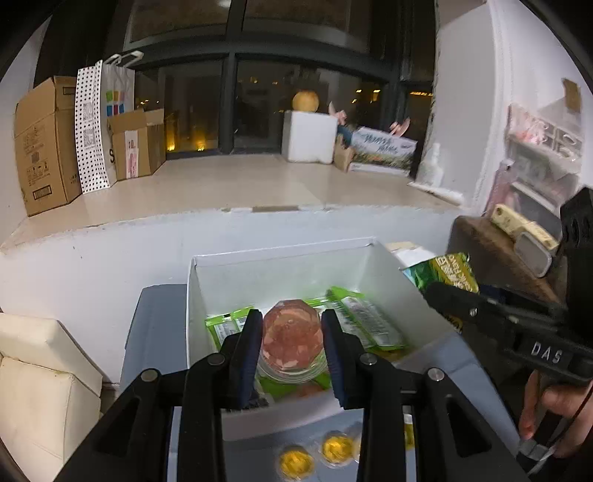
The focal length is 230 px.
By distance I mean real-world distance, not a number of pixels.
### Say how far the spot at pixel (428, 330) is from the spot at pixel (261, 428). Roughly is fine. Say it as you would aloud.
Twenty-four centimetres

### Q: distance between the spot at pixel (106, 289) and the spot at pixel (225, 374)? Roughly is fine. Say it as you would aloud.
Forty-nine centimetres

### Let me know the depth of the spot at pixel (428, 330). Roughly is fine. Say it as you would aloud.
Twenty-six centimetres

### Find the distance between the spot at pixel (106, 289) and the camera. Roughly is fine. Say it as you would aloud.
Thirty-eight centimetres

### farther from camera: the spot at pixel (261, 428) or the spot at pixel (383, 174)?
The spot at pixel (383, 174)

